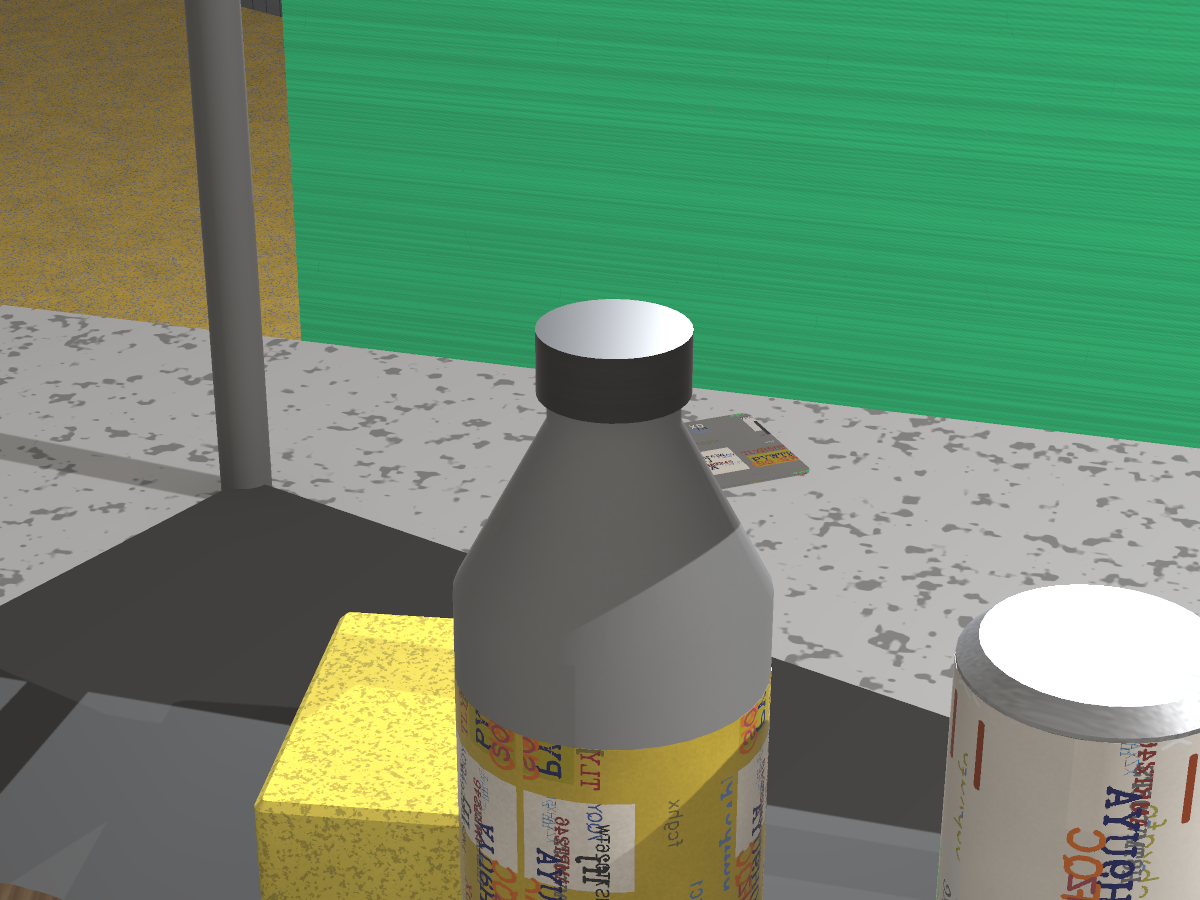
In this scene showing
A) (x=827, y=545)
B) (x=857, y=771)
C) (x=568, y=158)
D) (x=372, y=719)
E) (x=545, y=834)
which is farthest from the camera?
(x=568, y=158)

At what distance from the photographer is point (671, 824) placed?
0.45 metres

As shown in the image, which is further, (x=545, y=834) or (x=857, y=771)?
(x=857, y=771)

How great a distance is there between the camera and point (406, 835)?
21.56 inches

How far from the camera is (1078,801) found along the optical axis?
413mm

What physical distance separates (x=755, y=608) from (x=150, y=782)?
24.1cm

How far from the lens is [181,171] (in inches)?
144.84

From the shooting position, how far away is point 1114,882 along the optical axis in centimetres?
41.9

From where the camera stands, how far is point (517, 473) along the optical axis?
45.1 centimetres

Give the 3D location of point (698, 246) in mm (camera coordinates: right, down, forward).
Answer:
(51, -105, 1205)

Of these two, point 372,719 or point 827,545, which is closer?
point 372,719

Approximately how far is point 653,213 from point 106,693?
0.59 meters

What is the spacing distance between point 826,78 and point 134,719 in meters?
0.61

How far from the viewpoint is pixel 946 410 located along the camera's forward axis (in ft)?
3.95

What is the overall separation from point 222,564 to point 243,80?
154 mm

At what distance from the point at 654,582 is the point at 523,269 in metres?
0.81

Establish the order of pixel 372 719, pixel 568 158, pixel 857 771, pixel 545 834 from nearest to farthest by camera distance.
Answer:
pixel 545 834, pixel 372 719, pixel 857 771, pixel 568 158

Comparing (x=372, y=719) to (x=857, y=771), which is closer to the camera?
(x=372, y=719)

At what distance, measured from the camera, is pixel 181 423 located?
852 mm

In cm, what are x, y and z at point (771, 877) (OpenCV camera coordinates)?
(4.3, 10.8, 58.8)

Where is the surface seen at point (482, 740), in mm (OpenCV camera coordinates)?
(-23, 57, 455)

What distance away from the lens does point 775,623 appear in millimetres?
719

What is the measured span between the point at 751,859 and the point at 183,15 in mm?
4264
